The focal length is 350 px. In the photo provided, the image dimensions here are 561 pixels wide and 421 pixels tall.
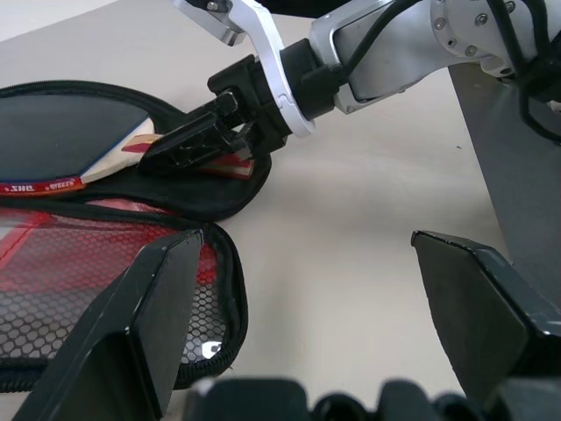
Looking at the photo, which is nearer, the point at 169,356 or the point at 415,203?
the point at 169,356

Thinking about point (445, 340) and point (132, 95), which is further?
point (132, 95)

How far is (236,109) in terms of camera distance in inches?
8.42

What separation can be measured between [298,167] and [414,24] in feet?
0.44

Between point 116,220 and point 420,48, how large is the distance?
0.693 ft

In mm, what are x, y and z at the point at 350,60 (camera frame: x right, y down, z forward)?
(40, -88, 197)

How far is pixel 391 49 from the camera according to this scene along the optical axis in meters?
0.20

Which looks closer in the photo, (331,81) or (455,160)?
(331,81)

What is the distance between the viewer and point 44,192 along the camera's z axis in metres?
0.23

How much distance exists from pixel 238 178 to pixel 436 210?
5.96 inches

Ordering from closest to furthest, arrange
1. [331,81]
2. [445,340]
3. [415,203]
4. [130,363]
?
[130,363]
[445,340]
[331,81]
[415,203]

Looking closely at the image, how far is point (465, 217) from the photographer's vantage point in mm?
259

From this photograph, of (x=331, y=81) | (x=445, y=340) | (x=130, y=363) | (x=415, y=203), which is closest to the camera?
(x=130, y=363)

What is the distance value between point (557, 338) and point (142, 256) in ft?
0.26

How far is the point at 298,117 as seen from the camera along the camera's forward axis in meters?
0.21

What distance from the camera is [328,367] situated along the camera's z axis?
6.69 inches

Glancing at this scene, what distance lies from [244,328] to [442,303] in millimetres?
115

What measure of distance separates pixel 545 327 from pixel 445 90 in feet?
1.44

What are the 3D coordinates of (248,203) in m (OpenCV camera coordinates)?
(-0.023, -0.007, 0.253)

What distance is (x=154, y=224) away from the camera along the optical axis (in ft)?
0.74

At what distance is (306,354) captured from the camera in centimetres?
17.4

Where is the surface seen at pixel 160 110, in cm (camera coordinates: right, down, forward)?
(-11.2, -9.8, 32.5)

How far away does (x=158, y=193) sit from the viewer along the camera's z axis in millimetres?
242
